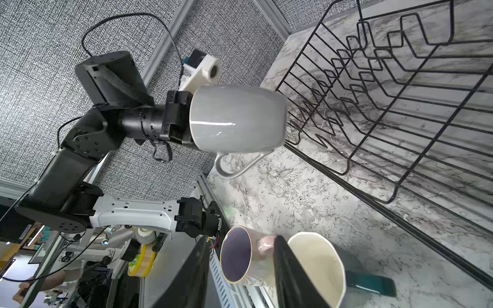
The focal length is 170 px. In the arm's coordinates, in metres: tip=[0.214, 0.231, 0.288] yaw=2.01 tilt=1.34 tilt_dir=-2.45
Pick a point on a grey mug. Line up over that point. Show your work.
Grey mug: at (237, 117)
Going straight down, the gripper lands at: (357, 281)
Offset right in the picture ≈ -0.007 m
Offset up in the picture ≈ 0.123 m
Picture right, in the arm's axes = (cos(yaw), sin(yaw)) = (cos(2.01), sin(2.01)) = (-0.425, 0.905)
Picture up, in the arm's axes = (-sin(yaw), cos(yaw)) = (-0.905, -0.425)
Move = offset right * picture right + offset up * picture up = -0.007 * (-0.425, 0.905) + 0.123 * (-0.905, -0.425) = (-0.108, -0.059) m
Goal = tip + move = (0.214, 0.231) + (-0.108, -0.059) = (0.106, 0.172) m
Distance to move = sqrt((-0.108)^2 + (-0.059)^2) = 0.123 m
Lined up before moving (within 0.02 m)? 0.123 >= 0.02, so no
